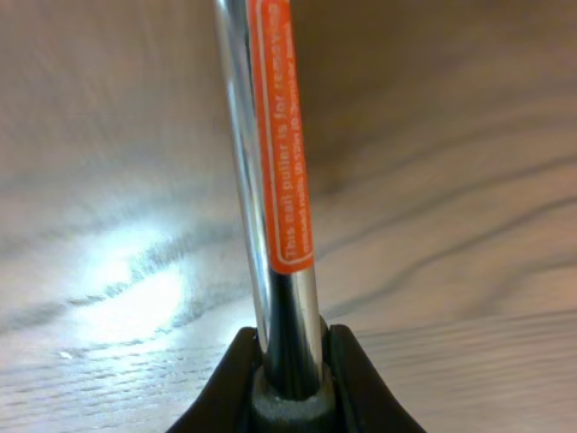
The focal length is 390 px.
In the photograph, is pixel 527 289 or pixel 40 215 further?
pixel 527 289

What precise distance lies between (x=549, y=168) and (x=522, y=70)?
3.3cm

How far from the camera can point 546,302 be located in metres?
0.141

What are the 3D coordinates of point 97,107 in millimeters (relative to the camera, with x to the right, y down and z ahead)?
(-53, -30, 107)

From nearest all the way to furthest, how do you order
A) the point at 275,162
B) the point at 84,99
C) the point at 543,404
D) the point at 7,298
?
the point at 275,162 → the point at 84,99 → the point at 7,298 → the point at 543,404

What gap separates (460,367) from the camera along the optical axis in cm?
15.0

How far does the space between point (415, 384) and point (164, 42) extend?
147 millimetres

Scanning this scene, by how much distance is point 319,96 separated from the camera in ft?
0.361

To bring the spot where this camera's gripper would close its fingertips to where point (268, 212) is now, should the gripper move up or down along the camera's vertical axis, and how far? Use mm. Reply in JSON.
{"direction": "up", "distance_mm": 35}

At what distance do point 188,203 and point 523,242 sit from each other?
111 millimetres

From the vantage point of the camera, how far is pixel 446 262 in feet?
0.434

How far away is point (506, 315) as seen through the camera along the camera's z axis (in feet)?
0.466

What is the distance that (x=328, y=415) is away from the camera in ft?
0.225

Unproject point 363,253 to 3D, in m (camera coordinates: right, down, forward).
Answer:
(0.025, 0.012, 0.129)

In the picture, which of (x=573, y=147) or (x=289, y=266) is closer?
(x=289, y=266)

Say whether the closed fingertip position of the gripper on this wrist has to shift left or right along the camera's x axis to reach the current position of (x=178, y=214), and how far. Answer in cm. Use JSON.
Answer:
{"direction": "left", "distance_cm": 3.3}

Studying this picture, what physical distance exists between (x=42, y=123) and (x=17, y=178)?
19 mm

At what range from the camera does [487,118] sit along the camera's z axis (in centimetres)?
11.5

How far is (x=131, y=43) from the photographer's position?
0.335 feet

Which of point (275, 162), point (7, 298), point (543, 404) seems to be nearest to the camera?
point (275, 162)

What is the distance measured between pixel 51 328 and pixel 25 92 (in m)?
0.079

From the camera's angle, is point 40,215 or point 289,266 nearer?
point 289,266

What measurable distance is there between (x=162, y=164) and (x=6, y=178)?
0.151 feet

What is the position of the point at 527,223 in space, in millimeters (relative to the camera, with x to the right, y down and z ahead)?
(79, 2, 128)

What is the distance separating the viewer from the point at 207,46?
10.3 cm

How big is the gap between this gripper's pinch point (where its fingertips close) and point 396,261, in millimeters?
55

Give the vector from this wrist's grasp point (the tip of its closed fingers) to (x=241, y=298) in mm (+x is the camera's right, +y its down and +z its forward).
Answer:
(-15, -6, 38)
